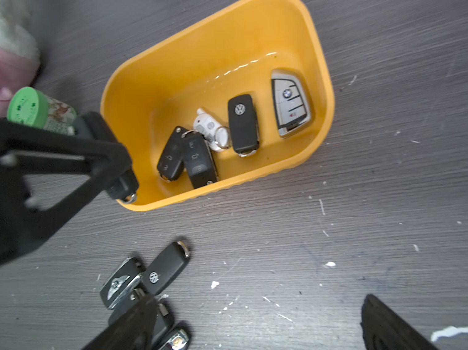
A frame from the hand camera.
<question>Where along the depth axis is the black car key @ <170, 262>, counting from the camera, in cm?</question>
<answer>~25.4 centimeters.</answer>
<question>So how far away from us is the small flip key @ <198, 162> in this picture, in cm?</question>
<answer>~24.2 centimeters.</answer>
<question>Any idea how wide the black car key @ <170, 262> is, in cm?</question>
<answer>~3.4 centimeters.</answer>
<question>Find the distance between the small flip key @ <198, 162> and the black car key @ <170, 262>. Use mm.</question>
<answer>~120 millimeters.</answer>
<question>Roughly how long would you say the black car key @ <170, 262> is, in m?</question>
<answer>~0.070 meters.</answer>
